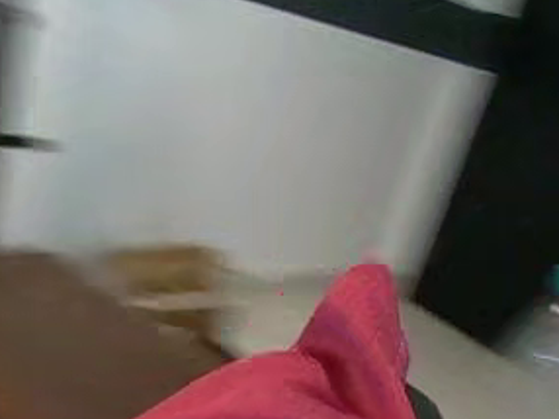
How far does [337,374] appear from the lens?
8.9 centimetres

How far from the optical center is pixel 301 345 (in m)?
0.101

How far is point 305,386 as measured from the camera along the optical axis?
85mm

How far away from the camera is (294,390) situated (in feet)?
0.269

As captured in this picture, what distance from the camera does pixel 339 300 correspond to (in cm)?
10.4

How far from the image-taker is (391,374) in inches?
3.45

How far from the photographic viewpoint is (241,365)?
94mm
